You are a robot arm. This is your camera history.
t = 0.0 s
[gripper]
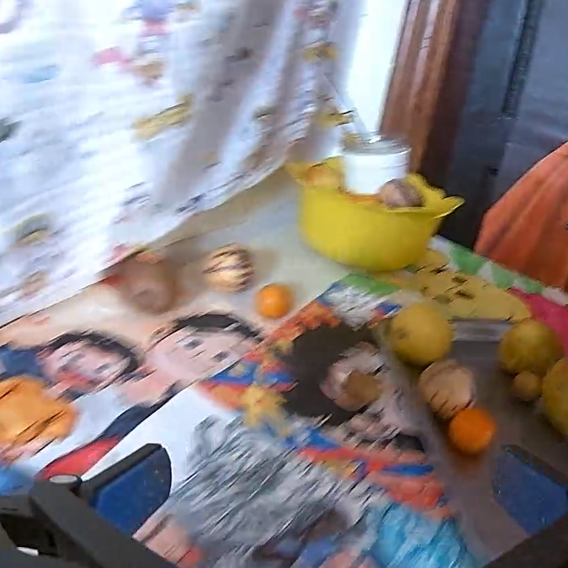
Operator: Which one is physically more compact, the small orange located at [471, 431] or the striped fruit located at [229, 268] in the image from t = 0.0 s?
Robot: small orange
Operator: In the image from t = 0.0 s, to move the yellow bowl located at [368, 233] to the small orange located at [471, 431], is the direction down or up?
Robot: down
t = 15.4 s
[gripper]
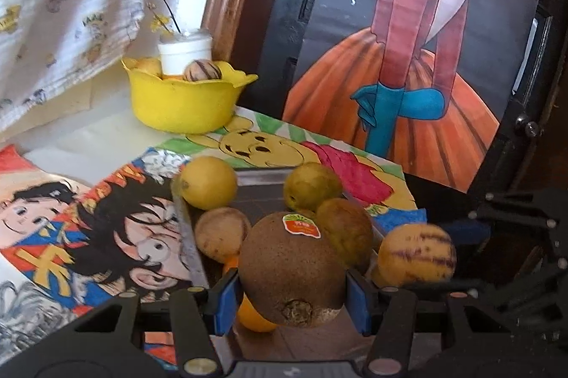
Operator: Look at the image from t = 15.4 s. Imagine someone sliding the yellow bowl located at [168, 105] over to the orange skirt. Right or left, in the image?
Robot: right
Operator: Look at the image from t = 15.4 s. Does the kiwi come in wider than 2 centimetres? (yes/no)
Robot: Yes
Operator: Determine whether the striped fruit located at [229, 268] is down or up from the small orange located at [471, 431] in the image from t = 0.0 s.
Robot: up
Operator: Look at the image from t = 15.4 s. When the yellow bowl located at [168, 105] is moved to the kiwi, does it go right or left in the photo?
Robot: right
